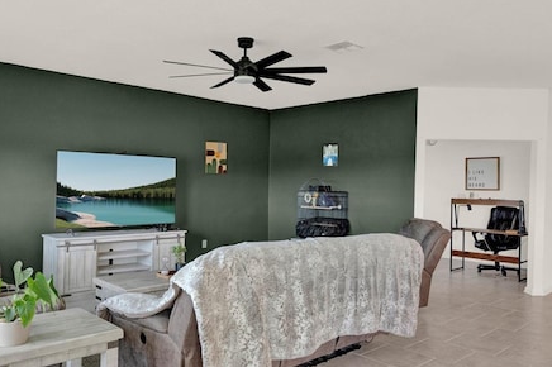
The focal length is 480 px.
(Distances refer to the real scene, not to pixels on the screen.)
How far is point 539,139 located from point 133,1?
5.17 meters

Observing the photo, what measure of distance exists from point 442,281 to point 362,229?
1.38 meters

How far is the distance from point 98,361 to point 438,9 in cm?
356

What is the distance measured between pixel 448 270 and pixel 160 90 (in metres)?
5.38

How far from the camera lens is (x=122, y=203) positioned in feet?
20.3

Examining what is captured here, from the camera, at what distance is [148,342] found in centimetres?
275

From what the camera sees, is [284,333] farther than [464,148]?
No

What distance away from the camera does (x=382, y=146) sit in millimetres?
6724

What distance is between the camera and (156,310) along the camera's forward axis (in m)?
2.71

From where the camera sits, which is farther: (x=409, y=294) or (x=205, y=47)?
(x=205, y=47)

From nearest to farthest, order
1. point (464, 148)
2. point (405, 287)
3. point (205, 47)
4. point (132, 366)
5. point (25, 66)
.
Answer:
point (132, 366), point (405, 287), point (205, 47), point (25, 66), point (464, 148)

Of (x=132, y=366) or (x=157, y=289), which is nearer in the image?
(x=132, y=366)

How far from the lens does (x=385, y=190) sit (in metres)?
6.70

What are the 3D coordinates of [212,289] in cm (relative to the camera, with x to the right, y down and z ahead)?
(-34, 57, 260)

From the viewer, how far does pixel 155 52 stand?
15.7 feet

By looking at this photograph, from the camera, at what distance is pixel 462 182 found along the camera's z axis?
907cm

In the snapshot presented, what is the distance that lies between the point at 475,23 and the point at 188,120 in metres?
4.36

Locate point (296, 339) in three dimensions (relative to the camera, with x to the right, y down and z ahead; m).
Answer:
(0.13, 1.00, 3.11)

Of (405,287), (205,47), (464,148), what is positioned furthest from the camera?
(464,148)

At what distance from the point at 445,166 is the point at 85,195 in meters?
6.52

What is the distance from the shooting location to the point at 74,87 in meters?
5.85

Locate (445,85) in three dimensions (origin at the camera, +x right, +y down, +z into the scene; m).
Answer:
(2.11, -1.22, 6.07)

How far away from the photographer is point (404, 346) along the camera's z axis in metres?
4.05
